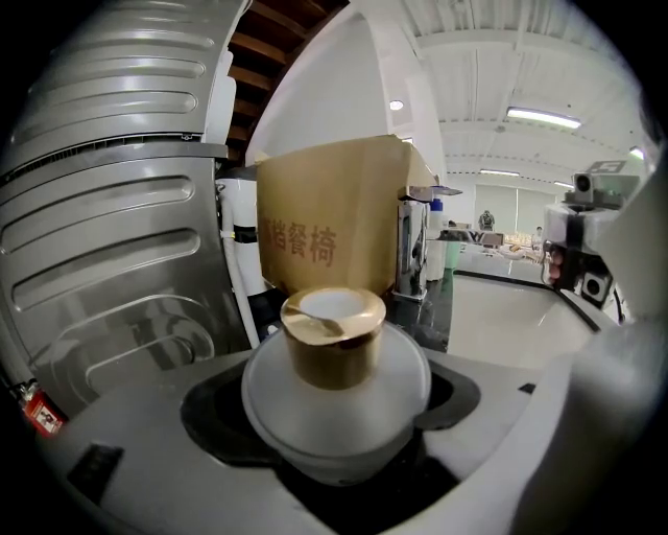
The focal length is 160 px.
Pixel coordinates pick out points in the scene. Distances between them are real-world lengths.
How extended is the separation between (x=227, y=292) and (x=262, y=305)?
2.441 ft

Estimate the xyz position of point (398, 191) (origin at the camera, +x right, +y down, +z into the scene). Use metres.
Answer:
(0.097, -0.115, 0.218)

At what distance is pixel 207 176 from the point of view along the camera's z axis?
0.223 meters

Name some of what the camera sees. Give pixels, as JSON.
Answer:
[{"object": "frosted white bottle", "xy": [337, 402]}, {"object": "gold cap", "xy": [332, 336]}]

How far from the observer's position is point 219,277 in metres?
0.282

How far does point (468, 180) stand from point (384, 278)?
7210 mm

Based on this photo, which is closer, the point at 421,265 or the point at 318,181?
the point at 421,265

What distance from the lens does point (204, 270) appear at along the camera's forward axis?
253 mm

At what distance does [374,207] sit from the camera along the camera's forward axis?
28.4 cm

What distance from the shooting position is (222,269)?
286 millimetres

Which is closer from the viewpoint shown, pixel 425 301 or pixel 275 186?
pixel 425 301

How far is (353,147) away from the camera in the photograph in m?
0.267

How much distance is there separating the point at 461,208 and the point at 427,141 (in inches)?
216.34

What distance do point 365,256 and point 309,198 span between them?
0.639 ft

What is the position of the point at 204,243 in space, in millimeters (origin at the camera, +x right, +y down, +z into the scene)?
(-249, -44, 247)

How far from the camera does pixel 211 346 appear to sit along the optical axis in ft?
0.893

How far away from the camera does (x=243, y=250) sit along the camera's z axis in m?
0.920
